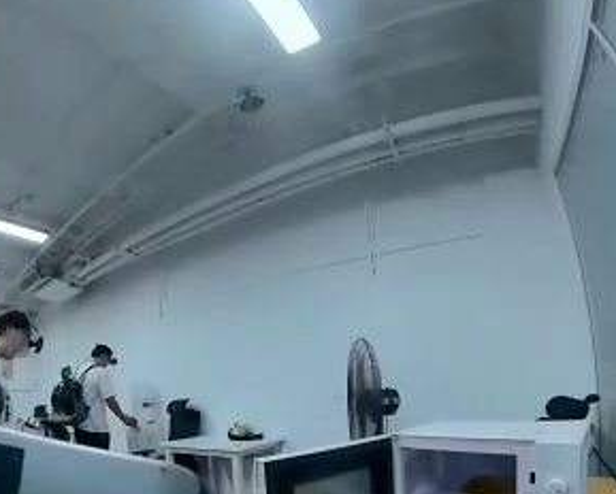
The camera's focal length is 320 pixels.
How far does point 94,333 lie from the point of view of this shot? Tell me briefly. About 13.0 feet from the camera.
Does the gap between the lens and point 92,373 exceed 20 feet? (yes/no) no
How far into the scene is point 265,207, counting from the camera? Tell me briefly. Looks like 10.6 feet.
